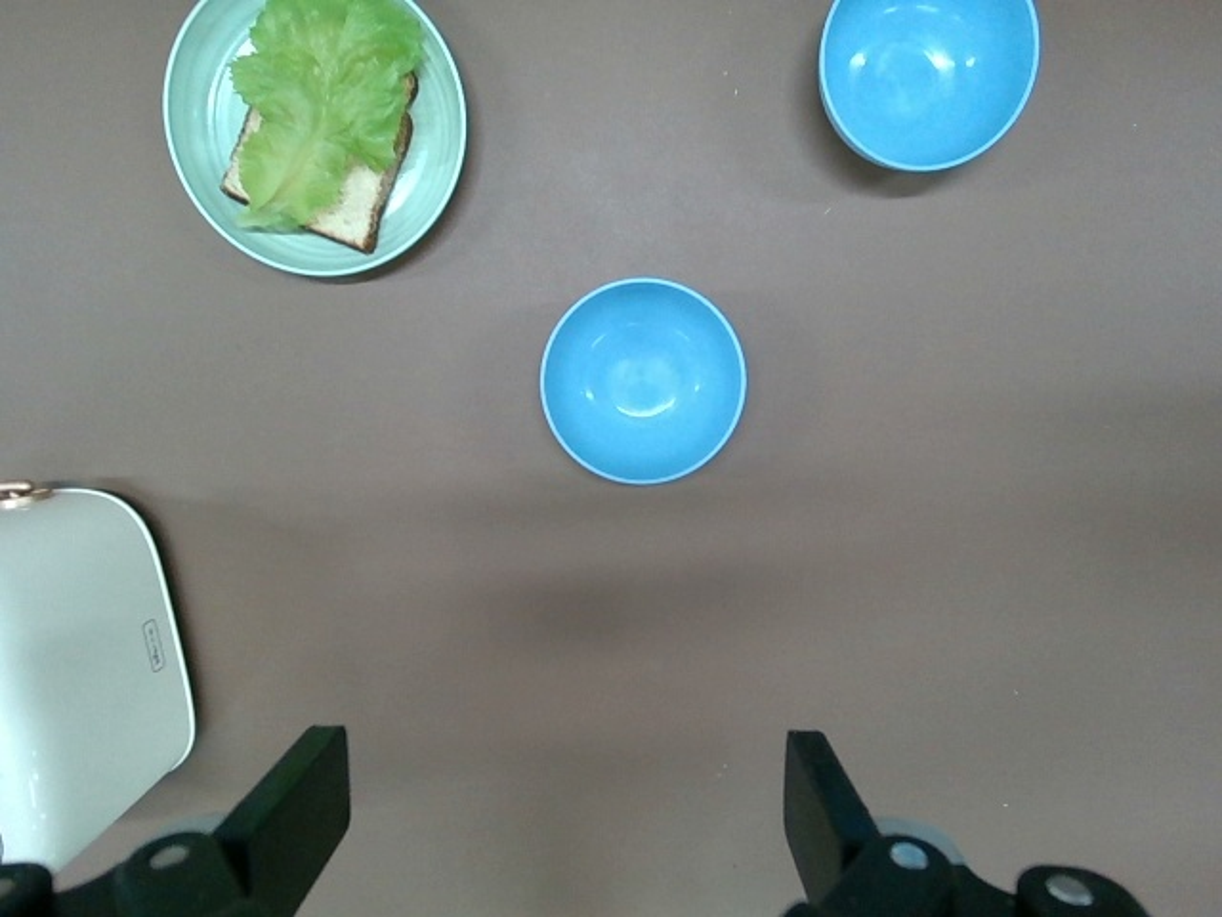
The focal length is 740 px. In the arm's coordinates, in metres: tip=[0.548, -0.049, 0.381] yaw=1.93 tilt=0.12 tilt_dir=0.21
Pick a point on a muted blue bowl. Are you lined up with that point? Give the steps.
Muted blue bowl: pixel (644, 379)
Spot straight below the gripper: (610, 450)
Gap right in the image: about 0.024 m
Gap up in the image: about 0.049 m
Image right, in the arm's axes = (cos(yaw), sin(yaw)) = (cos(1.93), sin(1.93)) = (-0.352, 0.936)
Image up, in the arm's axes = (-sin(yaw), cos(yaw)) = (-0.936, -0.352)
Move = gap right * image right + gap up * image up = 0.024 * (-0.352, 0.936) + 0.049 * (-0.936, -0.352) = (-0.054, 0.005) m
Goal = tip + move = (0.548, -0.049) + (-0.054, 0.005) = (0.494, -0.044) m
Distance to move = sqrt((-0.054)^2 + 0.005^2) = 0.054 m
Lined up (within 0.02 m)? 0.054 >= 0.02, so no
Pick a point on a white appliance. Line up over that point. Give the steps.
White appliance: pixel (77, 669)
Spot straight below the gripper: (610, 450)
Gap right in the image: about -0.332 m
Gap up in the image: about -0.114 m
Image right, in the arm's axes = (cos(yaw), sin(yaw)) = (cos(1.93), sin(1.93)) = (-0.352, 0.936)
Image up, in the arm's axes = (-sin(yaw), cos(yaw)) = (-0.936, -0.352)
Move = gap right * image right + gap up * image up = -0.332 * (-0.352, 0.936) + (-0.114) * (-0.936, -0.352) = (0.224, -0.271) m
Goal = tip + move = (0.548, -0.049) + (0.224, -0.271) = (0.772, -0.320) m
Distance to move = sqrt(0.224^2 + (-0.271)^2) = 0.352 m
Lined up before the move (within 0.02 m)? 0.352 >= 0.02, so no
